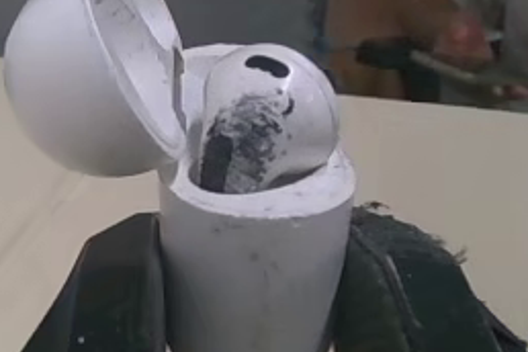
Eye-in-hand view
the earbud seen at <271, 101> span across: 0.014 m
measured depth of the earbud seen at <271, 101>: 0.083 m
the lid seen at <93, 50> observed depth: 0.074 m
